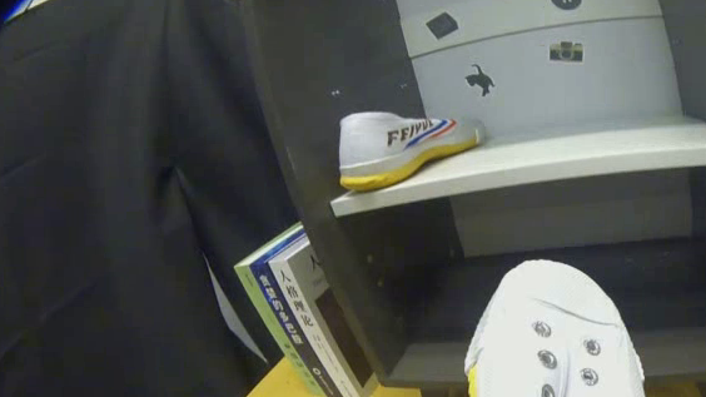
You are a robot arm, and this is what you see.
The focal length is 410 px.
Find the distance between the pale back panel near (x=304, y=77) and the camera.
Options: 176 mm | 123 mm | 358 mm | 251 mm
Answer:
358 mm
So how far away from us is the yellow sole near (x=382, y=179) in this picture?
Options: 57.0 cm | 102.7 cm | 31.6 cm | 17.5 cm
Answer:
31.6 cm
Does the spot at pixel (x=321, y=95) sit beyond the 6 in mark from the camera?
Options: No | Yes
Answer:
Yes
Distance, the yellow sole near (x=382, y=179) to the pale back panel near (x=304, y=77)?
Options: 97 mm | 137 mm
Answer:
137 mm
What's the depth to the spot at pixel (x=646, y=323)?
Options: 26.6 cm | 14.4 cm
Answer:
26.6 cm
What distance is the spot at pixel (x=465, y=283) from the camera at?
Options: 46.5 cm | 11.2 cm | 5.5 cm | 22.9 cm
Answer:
46.5 cm
